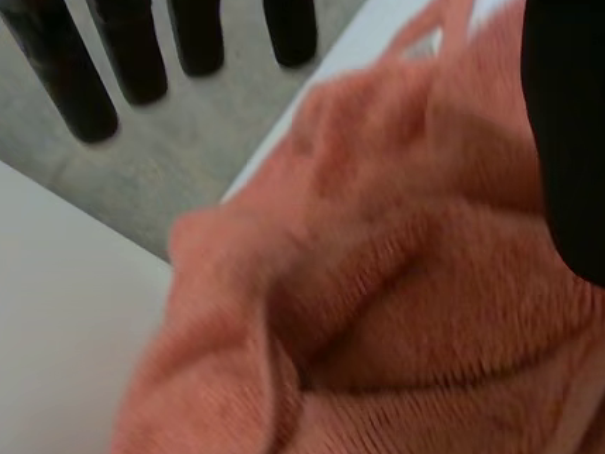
the spot at (408, 47) observed depth ... 32.3 cm.
the spot at (157, 179) or the spot at (16, 182) in front ... The spot at (16, 182).
the spot at (21, 157) observed depth ... 48.6 cm.
the spot at (21, 157) to the spot at (408, 47) dist ... 35.3 cm.
